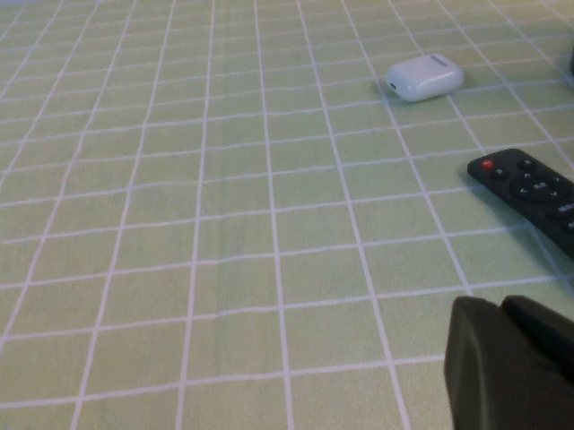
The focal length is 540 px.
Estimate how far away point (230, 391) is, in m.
0.250
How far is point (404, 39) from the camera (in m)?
0.519
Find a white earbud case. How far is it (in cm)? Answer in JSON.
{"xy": [423, 77], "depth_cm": 41.7}
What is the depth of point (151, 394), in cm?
25.3
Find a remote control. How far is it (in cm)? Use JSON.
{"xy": [529, 184], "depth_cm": 31.8}
